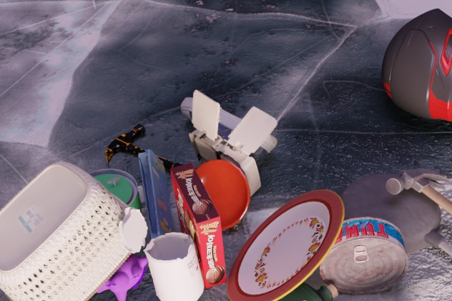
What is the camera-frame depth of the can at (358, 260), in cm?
99.1
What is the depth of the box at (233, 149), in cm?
117.4
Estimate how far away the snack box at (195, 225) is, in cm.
105.3
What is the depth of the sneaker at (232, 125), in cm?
128.9
